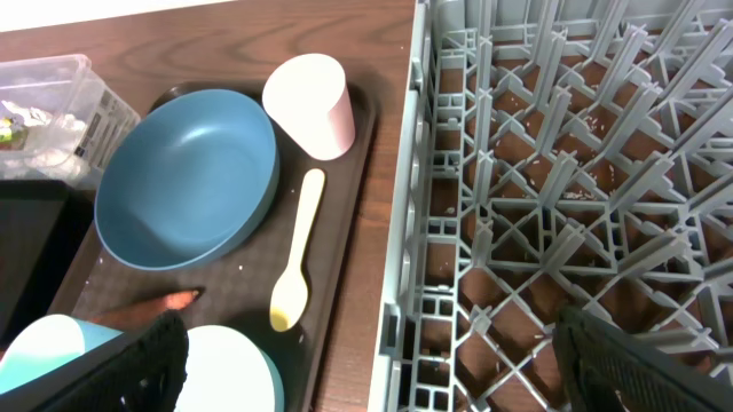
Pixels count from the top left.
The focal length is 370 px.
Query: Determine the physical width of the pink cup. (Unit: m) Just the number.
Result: 0.095
